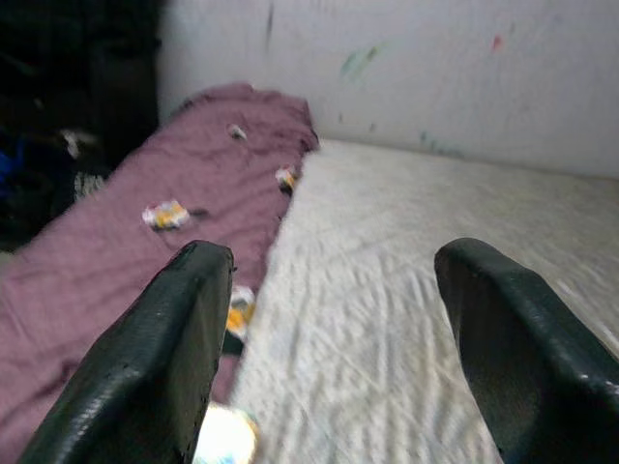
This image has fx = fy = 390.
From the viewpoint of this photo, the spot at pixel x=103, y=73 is 104 cm away.
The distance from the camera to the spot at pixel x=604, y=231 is 103 cm.
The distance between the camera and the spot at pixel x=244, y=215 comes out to 84 cm.
